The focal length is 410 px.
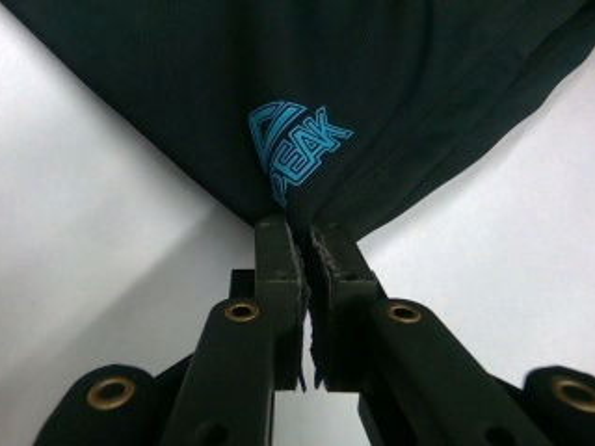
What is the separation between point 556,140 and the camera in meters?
0.192

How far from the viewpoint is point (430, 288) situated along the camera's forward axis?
14.9 centimetres

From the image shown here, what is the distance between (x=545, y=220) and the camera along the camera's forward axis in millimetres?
176

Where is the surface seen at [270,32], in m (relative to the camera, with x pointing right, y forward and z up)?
(-0.009, 0.131, 0.062)

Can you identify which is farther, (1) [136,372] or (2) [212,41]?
(2) [212,41]

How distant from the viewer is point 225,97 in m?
0.127

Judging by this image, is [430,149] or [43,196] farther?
[430,149]

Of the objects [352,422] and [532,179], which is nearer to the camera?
[352,422]

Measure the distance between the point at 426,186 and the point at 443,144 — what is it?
0.66 inches

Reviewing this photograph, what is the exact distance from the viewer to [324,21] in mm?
150

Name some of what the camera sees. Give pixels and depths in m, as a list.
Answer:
- teal logo [296, 151]: 0.115 m

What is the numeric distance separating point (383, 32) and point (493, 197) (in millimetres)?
80

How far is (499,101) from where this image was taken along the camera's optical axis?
0.172 m

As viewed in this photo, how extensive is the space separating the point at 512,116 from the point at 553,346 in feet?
0.303

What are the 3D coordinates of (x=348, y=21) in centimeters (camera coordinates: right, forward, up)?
(1.9, 15.4, 7.6)

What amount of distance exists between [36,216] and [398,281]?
0.119m

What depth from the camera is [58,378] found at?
103mm

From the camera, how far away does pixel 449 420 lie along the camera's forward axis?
0.051 meters
